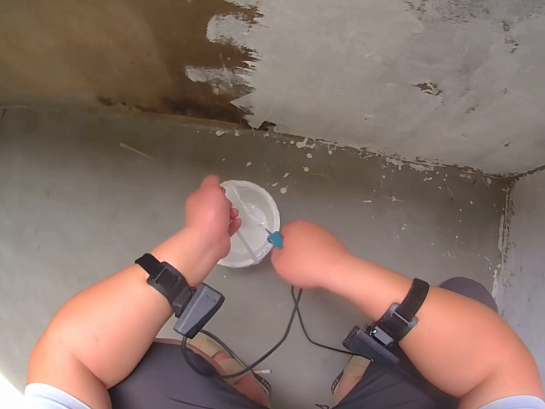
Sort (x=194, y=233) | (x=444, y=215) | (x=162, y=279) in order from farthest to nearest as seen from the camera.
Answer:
(x=444, y=215) > (x=194, y=233) > (x=162, y=279)

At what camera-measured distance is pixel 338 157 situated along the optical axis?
69.2cm

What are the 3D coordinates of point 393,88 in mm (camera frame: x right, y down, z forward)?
(198, -185, 393)

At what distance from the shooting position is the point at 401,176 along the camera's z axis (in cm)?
68.3

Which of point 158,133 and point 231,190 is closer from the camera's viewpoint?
point 231,190

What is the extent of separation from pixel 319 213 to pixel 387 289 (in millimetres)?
408

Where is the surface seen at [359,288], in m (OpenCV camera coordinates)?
(0.093, 0.094, 0.283)

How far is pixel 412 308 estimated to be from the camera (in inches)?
9.80

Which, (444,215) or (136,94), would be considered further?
(444,215)

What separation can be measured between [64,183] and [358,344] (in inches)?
34.53

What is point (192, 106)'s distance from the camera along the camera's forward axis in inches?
23.86

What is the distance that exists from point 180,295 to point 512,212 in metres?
0.910

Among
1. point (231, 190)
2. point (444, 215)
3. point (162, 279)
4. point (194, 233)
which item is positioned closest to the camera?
point (162, 279)

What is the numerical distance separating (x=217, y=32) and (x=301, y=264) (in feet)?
1.087

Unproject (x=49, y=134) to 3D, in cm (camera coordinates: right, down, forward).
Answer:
(-78.2, -21.2, 71.2)

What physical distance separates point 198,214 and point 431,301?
0.966 feet

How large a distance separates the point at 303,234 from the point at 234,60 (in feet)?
0.961

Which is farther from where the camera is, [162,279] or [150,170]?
[150,170]

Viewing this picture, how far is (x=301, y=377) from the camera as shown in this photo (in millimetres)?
641

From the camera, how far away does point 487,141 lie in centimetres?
48.2

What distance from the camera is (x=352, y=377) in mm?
552

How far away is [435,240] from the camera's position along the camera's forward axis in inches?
26.01

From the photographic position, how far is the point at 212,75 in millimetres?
451
